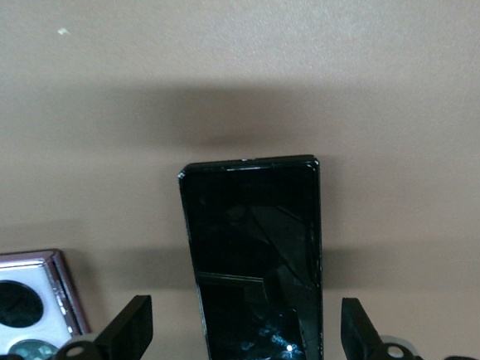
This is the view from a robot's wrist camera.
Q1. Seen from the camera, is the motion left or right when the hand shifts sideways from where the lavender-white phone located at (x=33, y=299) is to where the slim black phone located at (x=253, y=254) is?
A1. Right

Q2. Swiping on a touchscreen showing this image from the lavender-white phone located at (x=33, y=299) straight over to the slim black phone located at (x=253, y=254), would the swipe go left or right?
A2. Right

